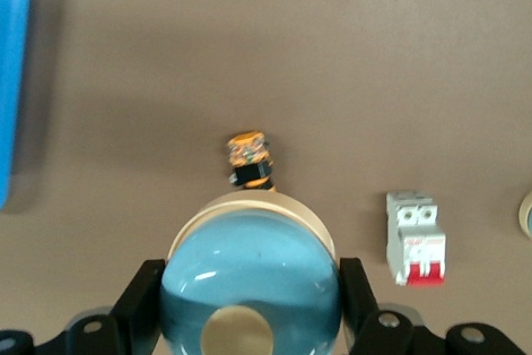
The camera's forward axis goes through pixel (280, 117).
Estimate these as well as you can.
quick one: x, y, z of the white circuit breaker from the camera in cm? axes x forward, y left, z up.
[37.3, -11.7, -10.5]

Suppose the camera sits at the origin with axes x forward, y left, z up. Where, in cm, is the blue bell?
[12.5, 0.9, -5.2]

